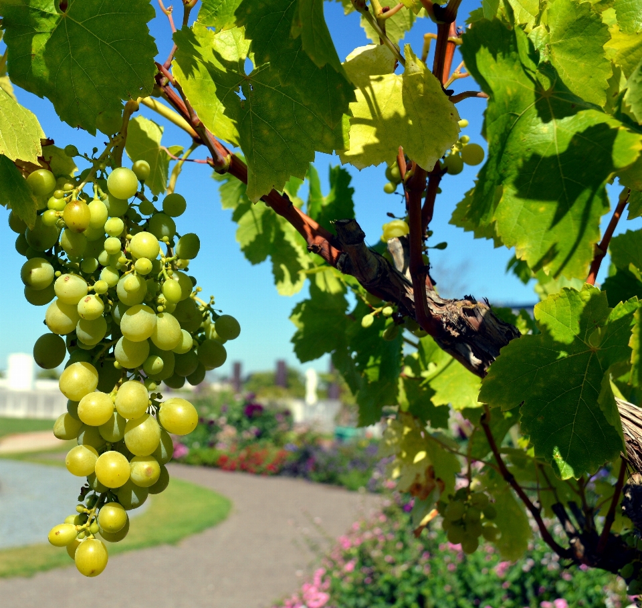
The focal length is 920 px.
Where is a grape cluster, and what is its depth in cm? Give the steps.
Pixel: (116, 339)
Edge pixels: (102, 570), (109, 148)
Apparent span = √((109 - 102)² + (570 - 148)²) = 422 px
Real span ≈ 18.5 cm
Depth = focal length × real span / apparent span = 920 × 18.5 / 422 = 40.3 cm
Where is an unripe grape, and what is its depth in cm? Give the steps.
Pixel: (112, 469)
Edge pixels: (107, 451), (117, 487)
Apparent span = √((117 - 107)² + (487 - 451)²) = 37 px
Real span ≈ 1.6 cm
Depth = focal length × real span / apparent span = 920 × 1.6 / 37 = 39.8 cm
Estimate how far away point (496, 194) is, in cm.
41.3
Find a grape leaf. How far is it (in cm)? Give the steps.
Pixel: (565, 379)
Edge pixels: (556, 473), (586, 284)
Apparent span = √((586 - 556)² + (473 - 284)²) = 191 px
Real span ≈ 8.4 cm
Depth = focal length × real span / apparent span = 920 × 8.4 / 191 = 40.5 cm
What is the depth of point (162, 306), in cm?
41.0
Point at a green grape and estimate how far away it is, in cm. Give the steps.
Pixel: (142, 435)
Edge pixels: (138, 455), (147, 414)
Apparent span = √((147 - 138)² + (455 - 414)²) = 42 px
Real span ≈ 1.9 cm
Depth = focal length × real span / apparent span = 920 × 1.9 / 42 = 41.6 cm
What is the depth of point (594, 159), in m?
0.401
